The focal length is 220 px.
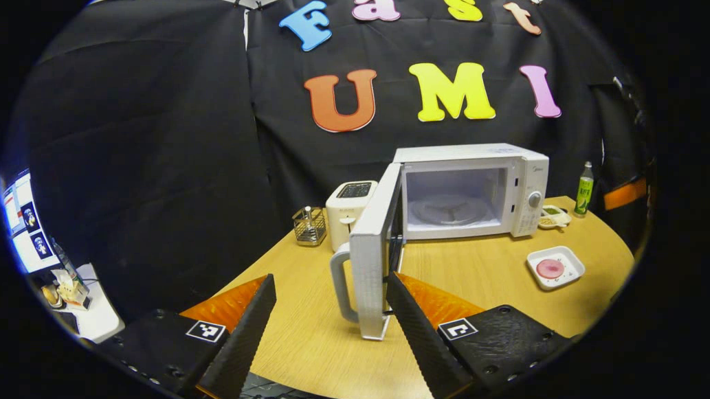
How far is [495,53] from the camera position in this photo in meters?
0.570

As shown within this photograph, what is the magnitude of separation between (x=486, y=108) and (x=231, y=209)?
1.107 meters

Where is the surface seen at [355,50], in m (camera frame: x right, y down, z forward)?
(0.015, -0.686, 0.692)

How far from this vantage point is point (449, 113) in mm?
723

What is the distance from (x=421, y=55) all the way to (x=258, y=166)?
2.786 ft

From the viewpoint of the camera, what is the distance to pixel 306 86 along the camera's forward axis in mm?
747

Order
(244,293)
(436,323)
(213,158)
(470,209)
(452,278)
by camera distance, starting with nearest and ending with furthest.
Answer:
(436,323) → (244,293) → (452,278) → (470,209) → (213,158)

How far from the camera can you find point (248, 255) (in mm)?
824

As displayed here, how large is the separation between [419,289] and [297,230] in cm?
49.1

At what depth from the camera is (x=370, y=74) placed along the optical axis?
720mm

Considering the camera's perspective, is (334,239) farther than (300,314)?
Yes

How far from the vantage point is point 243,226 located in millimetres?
795

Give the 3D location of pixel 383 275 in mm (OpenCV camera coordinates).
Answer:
(29, 85, 201)

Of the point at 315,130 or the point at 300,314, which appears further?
the point at 315,130

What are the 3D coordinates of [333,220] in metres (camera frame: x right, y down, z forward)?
(-0.047, 0.055, 0.487)

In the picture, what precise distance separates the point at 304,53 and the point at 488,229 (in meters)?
0.991

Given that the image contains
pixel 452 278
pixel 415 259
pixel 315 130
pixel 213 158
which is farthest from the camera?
pixel 315 130

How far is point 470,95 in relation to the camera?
2.223 feet

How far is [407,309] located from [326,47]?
99.6 cm

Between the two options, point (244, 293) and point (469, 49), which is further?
point (469, 49)

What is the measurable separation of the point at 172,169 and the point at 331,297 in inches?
27.36

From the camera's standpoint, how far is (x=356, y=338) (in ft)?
0.904

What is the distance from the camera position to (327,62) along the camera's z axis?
71.8cm
